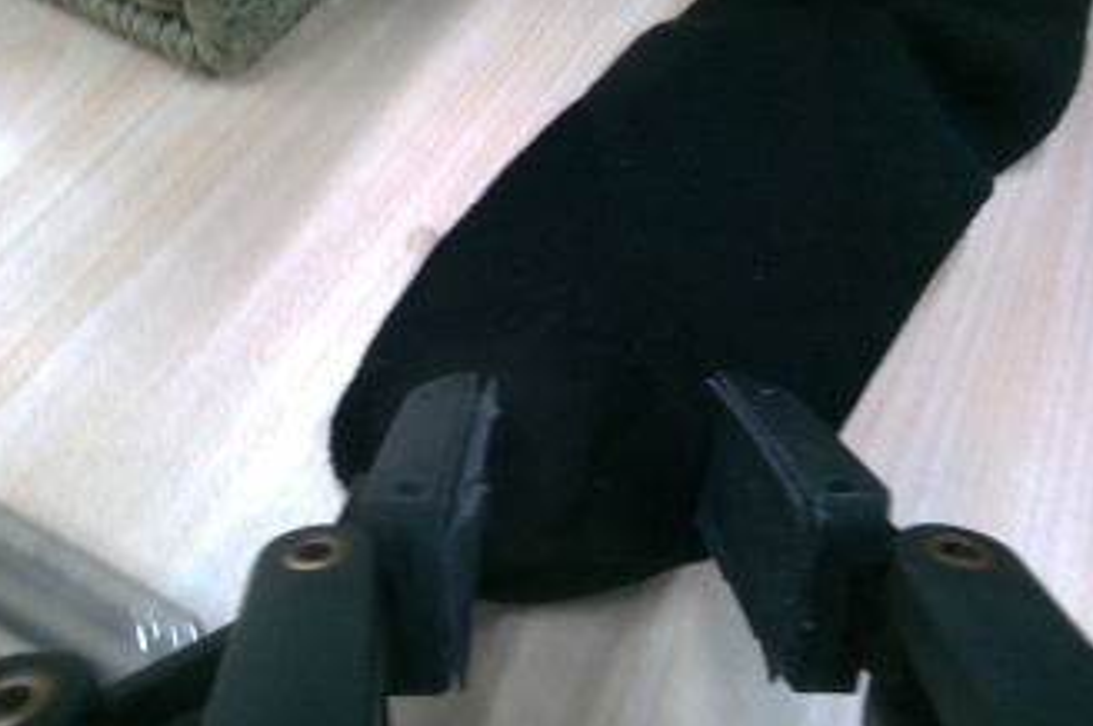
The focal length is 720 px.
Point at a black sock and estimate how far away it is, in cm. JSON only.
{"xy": [714, 231], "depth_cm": 11.9}
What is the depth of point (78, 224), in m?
0.12
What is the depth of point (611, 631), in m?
0.10
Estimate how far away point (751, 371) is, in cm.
10.5
